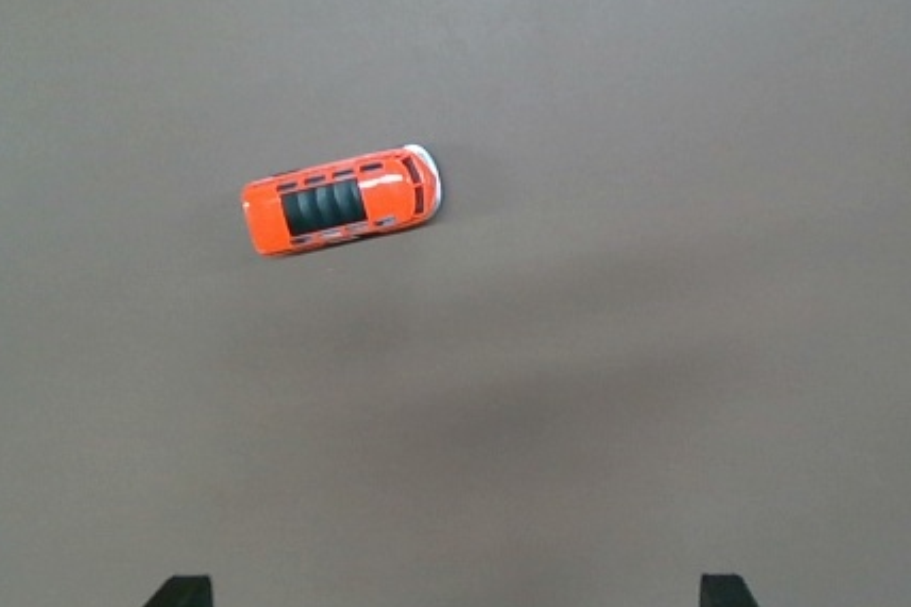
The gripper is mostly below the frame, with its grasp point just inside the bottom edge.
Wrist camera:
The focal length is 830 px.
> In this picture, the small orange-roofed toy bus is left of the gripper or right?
left
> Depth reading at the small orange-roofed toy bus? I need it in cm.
~51.8 cm
